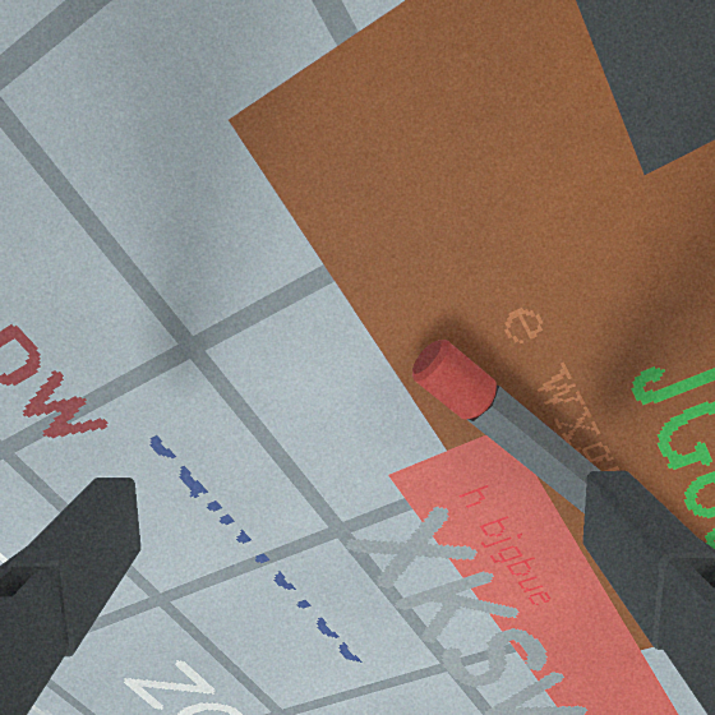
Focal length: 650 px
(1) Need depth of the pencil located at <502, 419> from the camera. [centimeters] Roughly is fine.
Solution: 12 centimeters.
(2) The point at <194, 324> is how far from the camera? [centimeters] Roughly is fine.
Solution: 12 centimeters.
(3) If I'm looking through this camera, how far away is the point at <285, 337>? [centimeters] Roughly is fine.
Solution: 12 centimeters.
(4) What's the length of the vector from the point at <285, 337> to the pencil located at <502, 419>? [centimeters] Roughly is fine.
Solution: 4 centimeters.
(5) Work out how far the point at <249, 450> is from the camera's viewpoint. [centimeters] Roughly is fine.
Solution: 14 centimeters.
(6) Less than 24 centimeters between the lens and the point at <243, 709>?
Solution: Yes.
